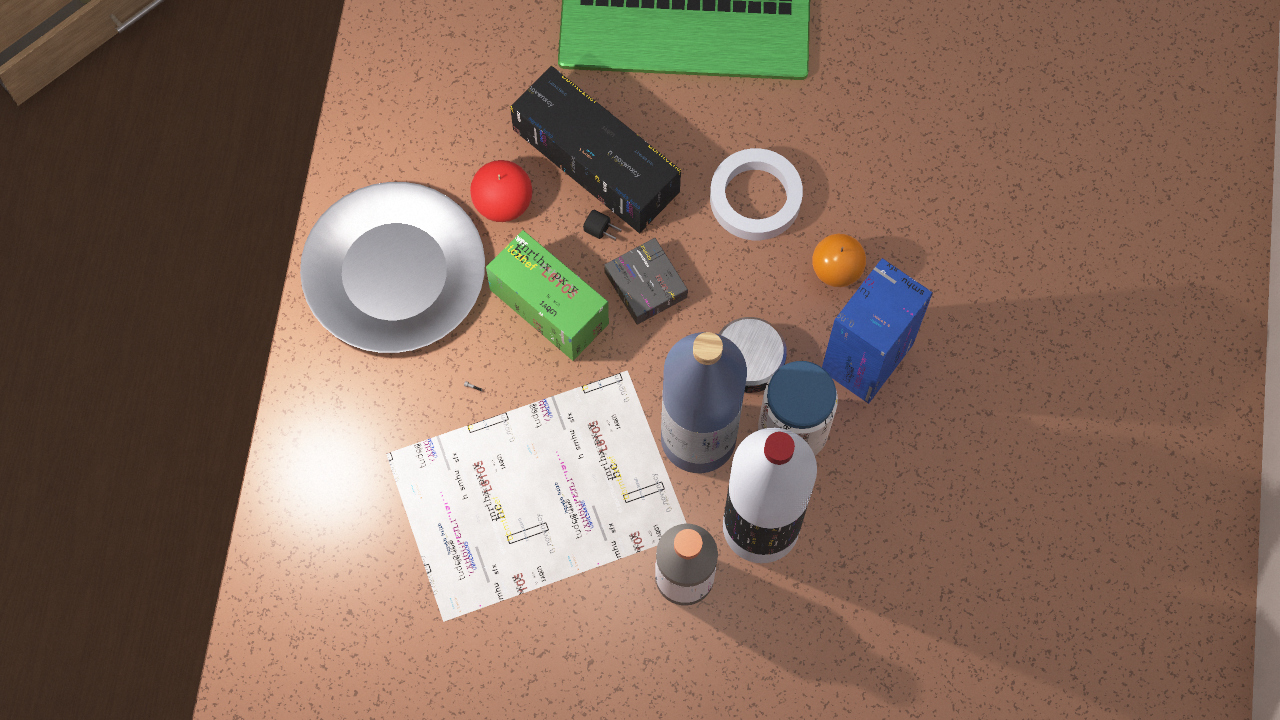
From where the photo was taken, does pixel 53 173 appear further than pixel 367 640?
Yes

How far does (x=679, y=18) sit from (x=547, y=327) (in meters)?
0.451

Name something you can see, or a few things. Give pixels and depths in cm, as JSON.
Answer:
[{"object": "jar", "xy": [800, 402], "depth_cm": 224.6}, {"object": "plate", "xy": [392, 267], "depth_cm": 244.1}]

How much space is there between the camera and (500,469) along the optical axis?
7.748 feet

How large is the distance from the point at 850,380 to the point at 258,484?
2.271 feet

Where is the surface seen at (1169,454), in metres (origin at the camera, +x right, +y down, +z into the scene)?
(0.613, 0.109, 2.371)

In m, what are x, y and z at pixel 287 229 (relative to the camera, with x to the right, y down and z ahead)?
(-0.581, -0.215, 3.375)

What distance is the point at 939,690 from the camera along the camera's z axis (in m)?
2.279

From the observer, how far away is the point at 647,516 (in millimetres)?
2344

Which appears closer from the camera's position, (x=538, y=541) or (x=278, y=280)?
(x=538, y=541)

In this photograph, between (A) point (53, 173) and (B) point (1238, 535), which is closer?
(B) point (1238, 535)

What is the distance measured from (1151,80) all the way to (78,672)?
5.920 feet

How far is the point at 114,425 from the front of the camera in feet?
10.700

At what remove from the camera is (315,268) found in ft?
7.965

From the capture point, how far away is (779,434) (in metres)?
2.052

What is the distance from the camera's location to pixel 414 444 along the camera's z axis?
237.1 cm

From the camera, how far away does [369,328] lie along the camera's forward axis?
240.8 centimetres

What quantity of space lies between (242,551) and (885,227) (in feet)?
2.783
